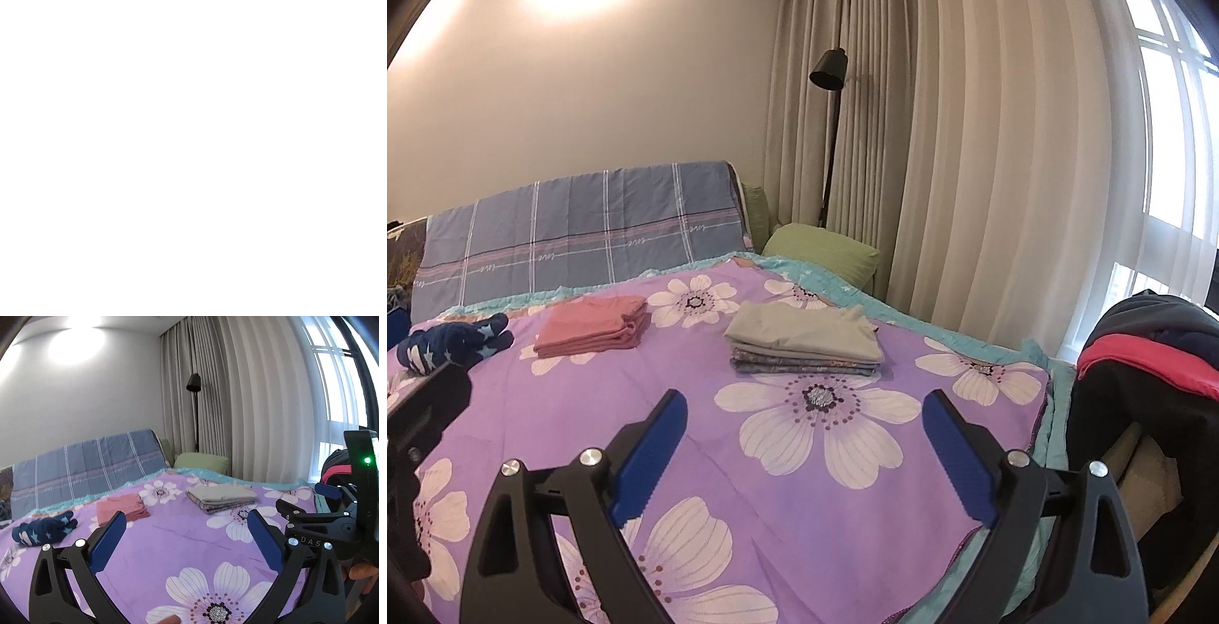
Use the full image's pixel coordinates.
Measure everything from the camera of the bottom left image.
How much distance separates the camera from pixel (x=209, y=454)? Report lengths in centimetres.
Close to 121.7 centimetres.
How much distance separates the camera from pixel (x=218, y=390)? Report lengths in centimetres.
Close to 106.6 centimetres.
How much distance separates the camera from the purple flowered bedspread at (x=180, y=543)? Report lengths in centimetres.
Close to 36.0 centimetres.
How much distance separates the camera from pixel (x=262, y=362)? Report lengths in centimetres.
Close to 77.3 centimetres.
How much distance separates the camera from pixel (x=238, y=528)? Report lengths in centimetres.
Close to 38.0 centimetres.
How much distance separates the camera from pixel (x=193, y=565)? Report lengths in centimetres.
Close to 29.0 centimetres.
